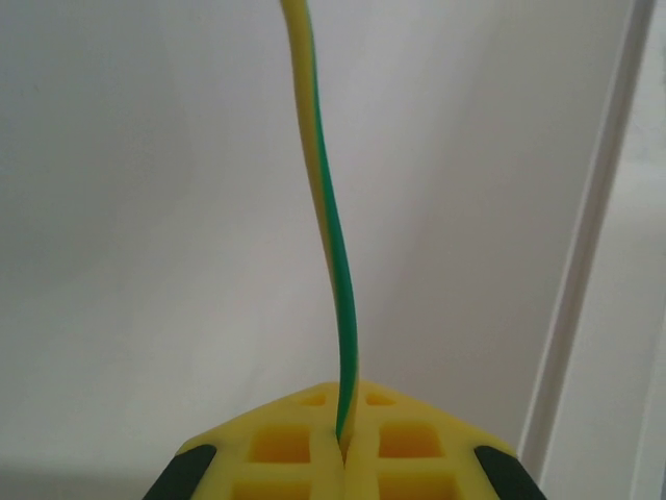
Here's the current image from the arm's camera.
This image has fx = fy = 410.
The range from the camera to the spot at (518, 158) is 17.6cm.
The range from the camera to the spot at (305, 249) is 15.2cm.
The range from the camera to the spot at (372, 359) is 16.6cm.
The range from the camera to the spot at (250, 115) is 13.1cm.
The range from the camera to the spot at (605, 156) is 19.2cm.
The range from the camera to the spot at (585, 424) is 34.7cm.
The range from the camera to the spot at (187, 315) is 12.2cm.
